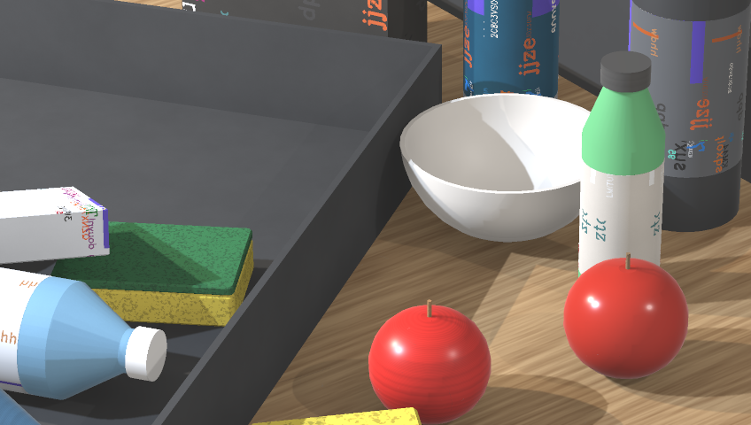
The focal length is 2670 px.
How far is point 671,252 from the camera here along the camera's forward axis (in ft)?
5.579

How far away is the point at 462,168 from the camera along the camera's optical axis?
1769 mm

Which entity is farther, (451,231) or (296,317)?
(451,231)

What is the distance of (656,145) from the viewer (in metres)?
1.595

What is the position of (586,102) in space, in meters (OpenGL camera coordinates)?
(0.149, 0.078, -1.887)

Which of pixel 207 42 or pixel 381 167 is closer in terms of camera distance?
pixel 381 167

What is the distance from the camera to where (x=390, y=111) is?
1.715 metres

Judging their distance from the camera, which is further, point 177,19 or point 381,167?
point 177,19

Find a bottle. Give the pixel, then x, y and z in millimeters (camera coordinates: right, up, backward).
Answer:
(622,166), at (147, 27, -1593)

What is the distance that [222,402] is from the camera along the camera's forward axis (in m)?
1.489

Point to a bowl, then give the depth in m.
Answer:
(498, 160), 1.776 m

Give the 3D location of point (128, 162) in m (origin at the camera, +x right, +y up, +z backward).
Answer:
(-0.167, 0.034, -1.812)

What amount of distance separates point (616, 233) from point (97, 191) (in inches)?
14.53

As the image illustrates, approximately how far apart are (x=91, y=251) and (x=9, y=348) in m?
0.093

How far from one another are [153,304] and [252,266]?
84 millimetres

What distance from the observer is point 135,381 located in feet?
5.159

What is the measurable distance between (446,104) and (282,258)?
9.93 inches

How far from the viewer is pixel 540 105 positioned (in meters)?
1.769

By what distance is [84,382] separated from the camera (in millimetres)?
1532
